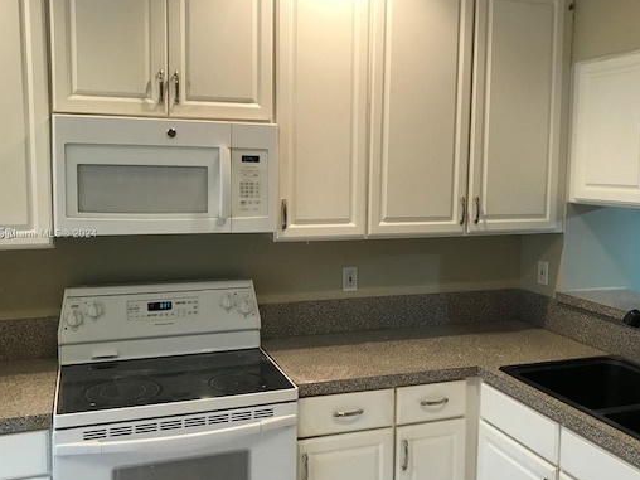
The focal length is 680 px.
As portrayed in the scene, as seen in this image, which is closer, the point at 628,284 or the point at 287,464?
the point at 287,464

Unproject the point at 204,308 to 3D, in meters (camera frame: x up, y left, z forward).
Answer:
(-0.25, 0.42, 2.53)

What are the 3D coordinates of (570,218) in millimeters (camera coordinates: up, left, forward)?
(89, -1033, 2792)

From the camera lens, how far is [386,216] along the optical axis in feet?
8.29

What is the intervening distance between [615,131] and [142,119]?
1660 mm

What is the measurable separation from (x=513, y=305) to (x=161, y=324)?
1.58 metres

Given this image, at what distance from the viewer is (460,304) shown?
302cm

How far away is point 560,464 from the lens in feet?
6.61

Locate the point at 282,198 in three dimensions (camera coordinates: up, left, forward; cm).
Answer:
(15, 13, 238)

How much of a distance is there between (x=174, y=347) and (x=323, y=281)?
668 millimetres

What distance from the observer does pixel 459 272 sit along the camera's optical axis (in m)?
3.02

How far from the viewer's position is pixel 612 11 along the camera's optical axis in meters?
2.51

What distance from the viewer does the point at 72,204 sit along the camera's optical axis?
7.03 ft

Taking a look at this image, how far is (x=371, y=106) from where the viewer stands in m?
2.46

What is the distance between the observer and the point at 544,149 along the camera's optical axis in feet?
8.90

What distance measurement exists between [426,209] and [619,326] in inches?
33.1

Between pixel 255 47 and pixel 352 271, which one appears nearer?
pixel 255 47

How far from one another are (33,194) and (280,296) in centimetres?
103

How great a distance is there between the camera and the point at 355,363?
2.42 m

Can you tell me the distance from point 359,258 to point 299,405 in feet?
2.73
